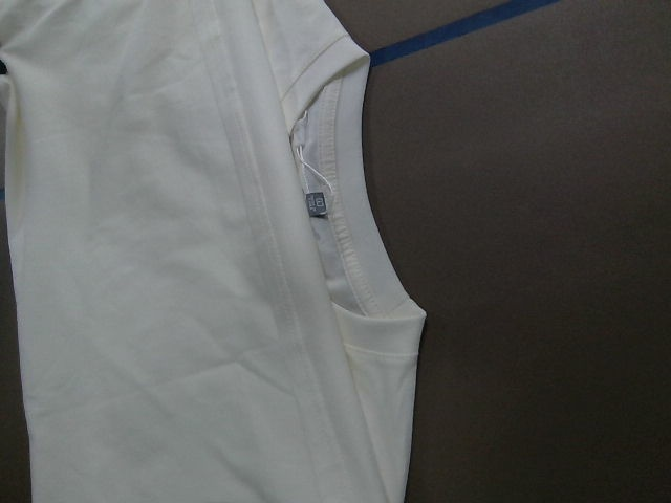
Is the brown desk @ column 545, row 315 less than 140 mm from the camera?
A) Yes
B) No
B)
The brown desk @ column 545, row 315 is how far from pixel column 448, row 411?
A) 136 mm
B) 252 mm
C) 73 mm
C)
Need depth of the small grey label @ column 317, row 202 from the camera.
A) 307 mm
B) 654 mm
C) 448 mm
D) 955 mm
A)
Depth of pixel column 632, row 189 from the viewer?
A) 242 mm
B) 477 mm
A)
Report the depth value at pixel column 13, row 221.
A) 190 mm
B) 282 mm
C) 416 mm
C)
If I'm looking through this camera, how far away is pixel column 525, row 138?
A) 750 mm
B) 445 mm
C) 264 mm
C)
